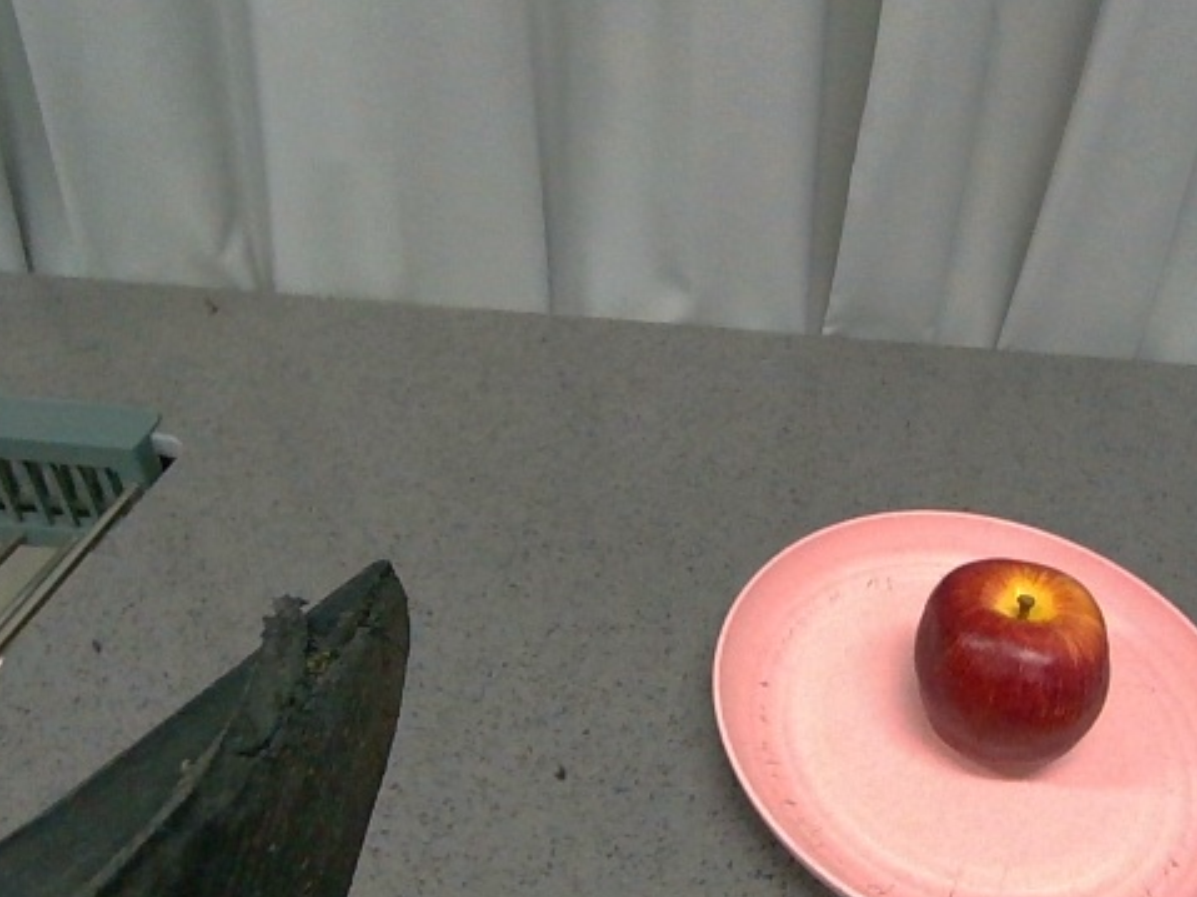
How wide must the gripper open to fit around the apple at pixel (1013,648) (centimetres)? Roughly 7.3 centimetres
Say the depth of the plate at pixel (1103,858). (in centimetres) Roughly 38.3 centimetres
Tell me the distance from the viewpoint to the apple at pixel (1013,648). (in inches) Roughly 14.9 inches
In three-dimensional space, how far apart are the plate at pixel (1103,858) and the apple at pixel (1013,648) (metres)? Roughly 0.091 metres
